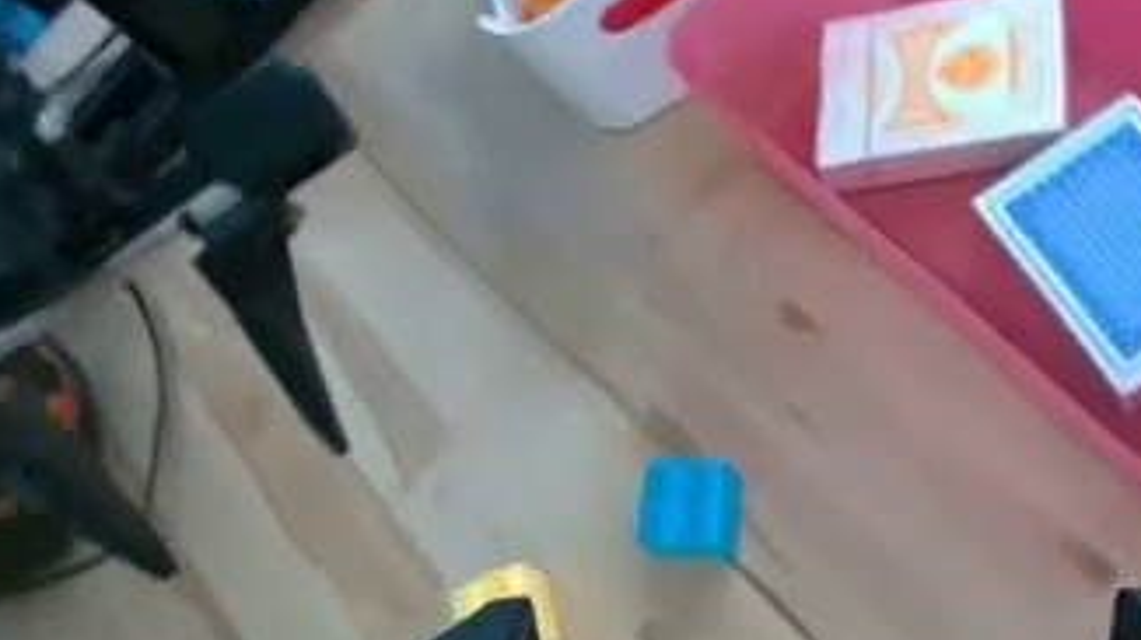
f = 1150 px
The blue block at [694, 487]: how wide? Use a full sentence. The true width of the blue block at [694, 487] is 3.6 cm.
